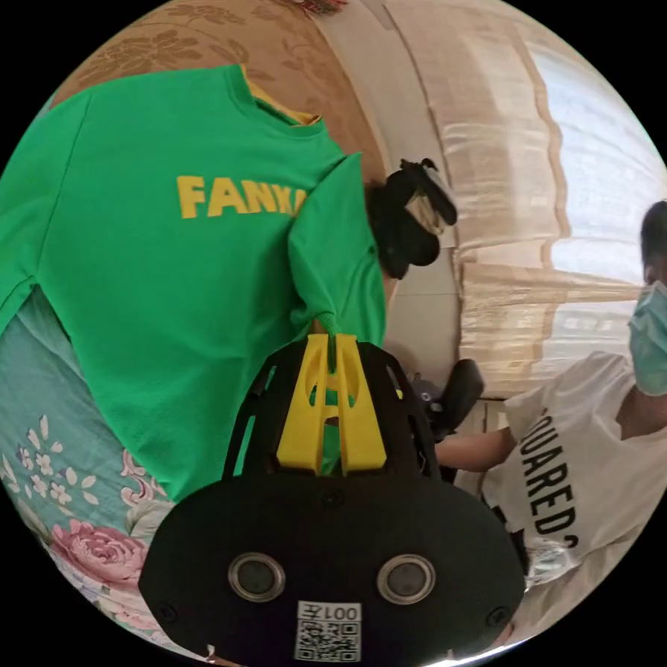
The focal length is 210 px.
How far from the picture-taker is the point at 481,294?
108.2 centimetres

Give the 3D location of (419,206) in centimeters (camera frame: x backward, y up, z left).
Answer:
(-47.4, 34.3, -23.0)

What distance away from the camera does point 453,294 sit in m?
1.255

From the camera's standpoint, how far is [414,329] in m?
1.604

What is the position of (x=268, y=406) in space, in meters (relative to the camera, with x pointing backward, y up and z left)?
(-0.077, -0.029, 0.026)

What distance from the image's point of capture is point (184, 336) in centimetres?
16.6

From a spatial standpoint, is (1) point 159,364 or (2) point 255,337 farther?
(2) point 255,337

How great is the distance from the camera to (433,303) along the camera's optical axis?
4.490ft

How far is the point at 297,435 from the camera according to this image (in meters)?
0.068

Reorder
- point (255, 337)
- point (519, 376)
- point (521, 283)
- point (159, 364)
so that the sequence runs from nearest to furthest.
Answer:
point (159, 364)
point (255, 337)
point (521, 283)
point (519, 376)

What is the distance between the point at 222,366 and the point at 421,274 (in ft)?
4.367

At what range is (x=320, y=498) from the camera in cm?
4.6

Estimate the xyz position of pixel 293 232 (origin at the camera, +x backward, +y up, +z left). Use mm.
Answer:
(-276, 144, 58)

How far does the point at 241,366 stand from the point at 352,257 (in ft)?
1.087

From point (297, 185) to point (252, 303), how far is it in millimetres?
220

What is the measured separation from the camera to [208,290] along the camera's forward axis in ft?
0.613

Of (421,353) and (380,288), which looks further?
(421,353)

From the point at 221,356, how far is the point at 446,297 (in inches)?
56.49

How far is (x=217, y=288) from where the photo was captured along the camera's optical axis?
0.638 ft

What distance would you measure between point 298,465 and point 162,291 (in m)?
0.185

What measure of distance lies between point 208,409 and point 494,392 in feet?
7.510

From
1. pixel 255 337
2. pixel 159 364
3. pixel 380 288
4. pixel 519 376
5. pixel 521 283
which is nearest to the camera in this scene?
pixel 159 364

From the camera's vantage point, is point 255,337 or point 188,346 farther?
point 255,337
